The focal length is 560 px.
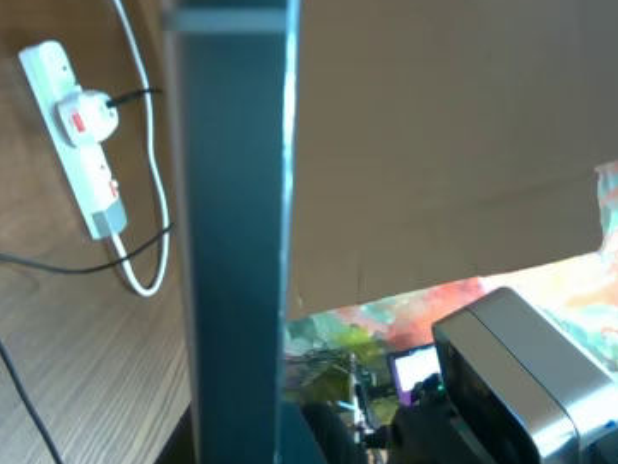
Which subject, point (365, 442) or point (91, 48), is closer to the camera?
point (91, 48)

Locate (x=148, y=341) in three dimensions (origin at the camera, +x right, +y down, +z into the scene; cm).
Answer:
(-19.3, 13.1, 64.6)

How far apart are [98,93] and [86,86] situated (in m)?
0.122

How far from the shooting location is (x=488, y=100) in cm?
91.2

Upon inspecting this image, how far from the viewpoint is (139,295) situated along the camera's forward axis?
2.143 feet

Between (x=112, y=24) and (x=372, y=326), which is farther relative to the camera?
(x=372, y=326)

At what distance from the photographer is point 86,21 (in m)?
0.677

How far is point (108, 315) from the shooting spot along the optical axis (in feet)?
1.872

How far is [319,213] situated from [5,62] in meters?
0.594

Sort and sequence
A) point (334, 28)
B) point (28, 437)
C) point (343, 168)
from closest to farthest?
1. point (28, 437)
2. point (334, 28)
3. point (343, 168)

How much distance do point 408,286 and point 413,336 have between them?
170.9 cm

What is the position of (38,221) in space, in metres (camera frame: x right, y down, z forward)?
(-0.248, -0.009, 0.487)

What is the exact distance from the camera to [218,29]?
4.3cm

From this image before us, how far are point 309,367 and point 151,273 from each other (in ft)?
6.176

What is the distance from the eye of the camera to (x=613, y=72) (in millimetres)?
898

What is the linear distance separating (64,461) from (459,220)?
74.7 centimetres

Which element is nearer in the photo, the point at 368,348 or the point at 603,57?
the point at 603,57

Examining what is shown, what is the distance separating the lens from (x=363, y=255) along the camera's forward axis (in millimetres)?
1024

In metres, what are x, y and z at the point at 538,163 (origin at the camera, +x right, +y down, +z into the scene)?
(0.376, -0.113, 0.952)

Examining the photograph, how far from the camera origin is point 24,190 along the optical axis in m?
0.478

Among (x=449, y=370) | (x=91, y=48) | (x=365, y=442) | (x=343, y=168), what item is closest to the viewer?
(x=449, y=370)

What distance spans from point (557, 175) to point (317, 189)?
398 millimetres

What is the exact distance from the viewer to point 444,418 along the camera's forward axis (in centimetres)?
18.9
